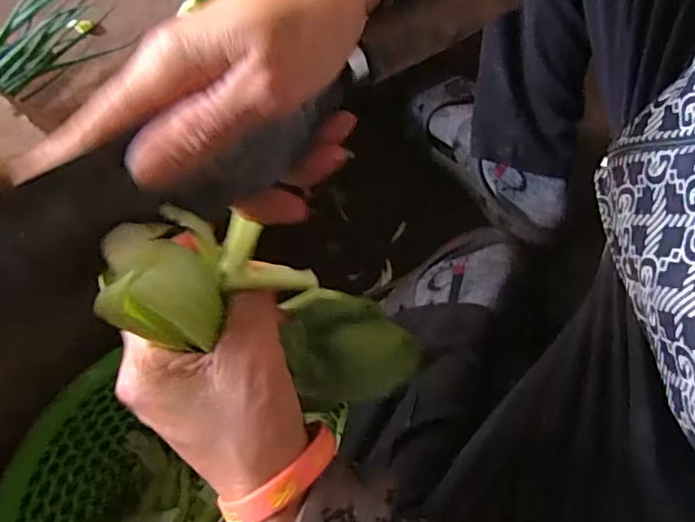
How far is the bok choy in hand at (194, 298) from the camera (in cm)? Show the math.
Endpoints: (103, 239), (412, 374)
Physical size ~ 15.9 cm
Size in pixels = sqrt((412 - 103)**2 + (374 - 239)**2) = 337 px
Focal length ~ 560 px
Depth = focal length * physical size / size in pixels = 560 * 15.9 / 337 = 26.4 cm
